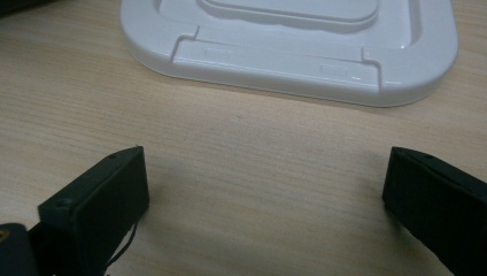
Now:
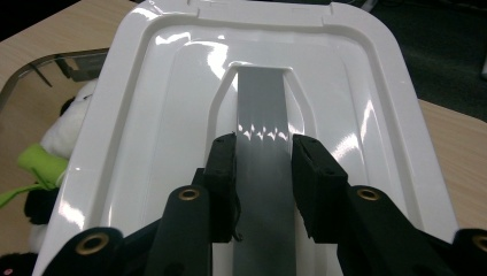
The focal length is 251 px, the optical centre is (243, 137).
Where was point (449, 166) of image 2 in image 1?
out of view
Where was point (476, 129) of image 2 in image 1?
out of view
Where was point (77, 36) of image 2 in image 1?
out of view
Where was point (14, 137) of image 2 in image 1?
out of view
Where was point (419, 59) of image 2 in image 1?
out of view
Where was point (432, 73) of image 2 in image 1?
out of view
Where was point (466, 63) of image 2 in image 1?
out of view
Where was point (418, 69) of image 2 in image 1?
out of view
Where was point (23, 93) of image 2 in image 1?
out of view
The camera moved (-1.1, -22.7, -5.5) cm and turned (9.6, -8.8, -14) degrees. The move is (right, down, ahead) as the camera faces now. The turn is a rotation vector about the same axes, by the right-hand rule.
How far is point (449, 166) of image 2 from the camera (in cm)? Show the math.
Same point in image 1: out of view, so can't triangulate
Estimated depth ≈ 30.6 cm
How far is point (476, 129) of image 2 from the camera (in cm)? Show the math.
Same point in image 1: out of view, so can't triangulate
Estimated depth ≈ 33.8 cm
